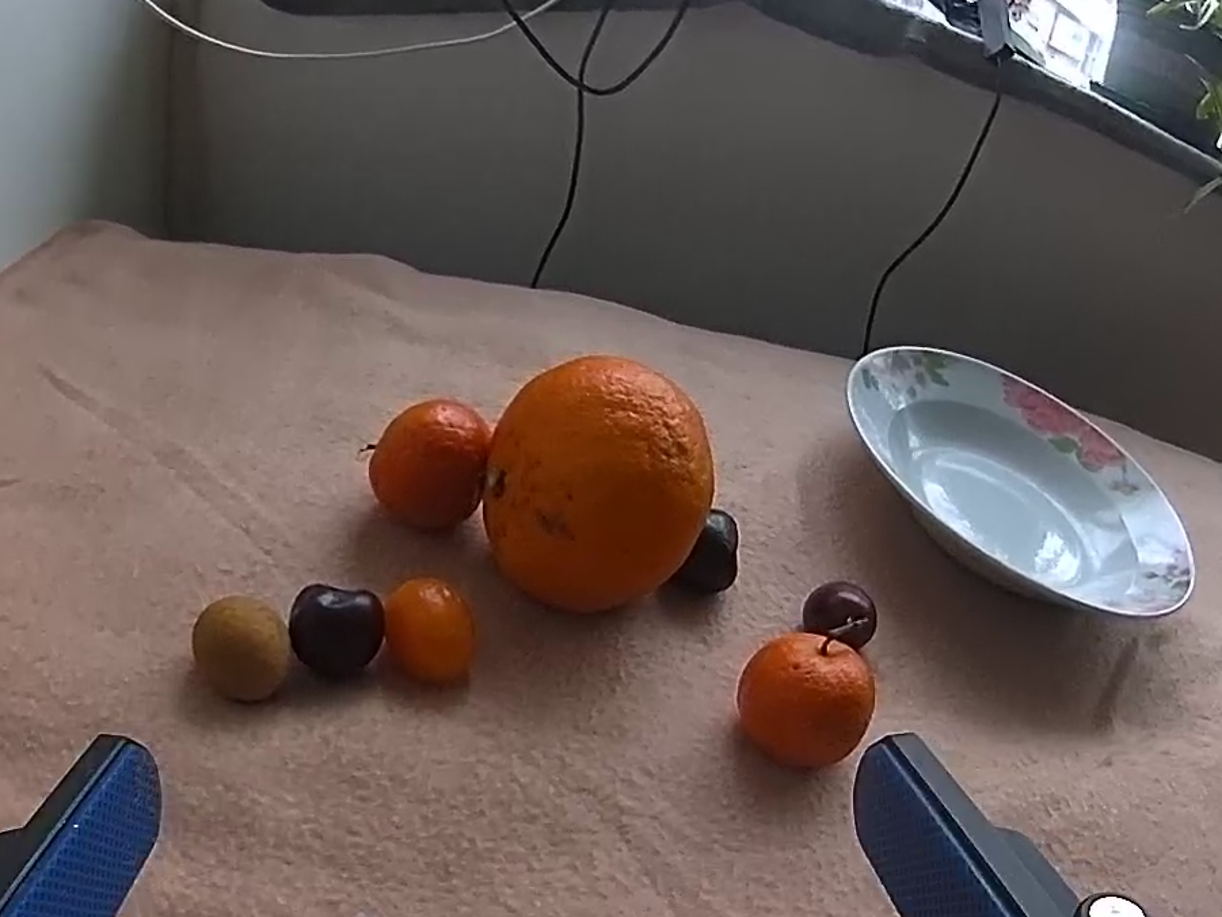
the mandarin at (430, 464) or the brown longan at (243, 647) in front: brown longan
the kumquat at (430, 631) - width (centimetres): 2.3
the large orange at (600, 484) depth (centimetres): 21.1
